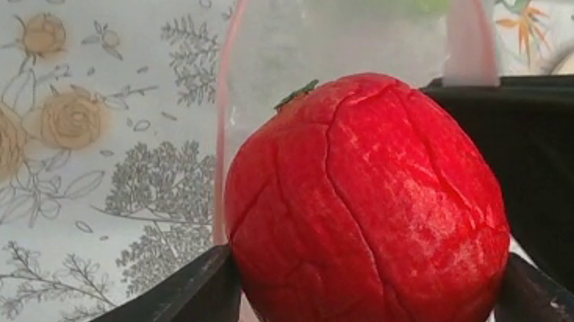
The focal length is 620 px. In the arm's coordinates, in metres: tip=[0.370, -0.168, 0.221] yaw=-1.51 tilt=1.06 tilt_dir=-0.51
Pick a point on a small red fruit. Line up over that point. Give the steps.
Small red fruit: at (363, 205)
Going straight down, the gripper lands at: (365, 262)
Offset right in the picture ≈ -0.020 m
Offset up in the picture ≈ 0.016 m
Picture right, in the arm's axes = (cos(yaw), sin(yaw)) = (cos(-1.51), sin(-1.51)) = (0.061, -0.998)
Picture up, in the arm's axes = (-sin(yaw), cos(yaw)) = (0.998, 0.061)
Move = offset right · picture right + offset up · picture up = -0.020 · (0.061, -0.998) + 0.016 · (0.998, 0.061) = (0.015, 0.021) m
New position = tip + move = (0.370, -0.168) + (0.015, 0.021) = (0.385, -0.147) m
Distance to move = √(0.015² + 0.021²) = 0.026 m
Lined up before the move (within 0.02 m)? 0.026 ≥ 0.02, so no
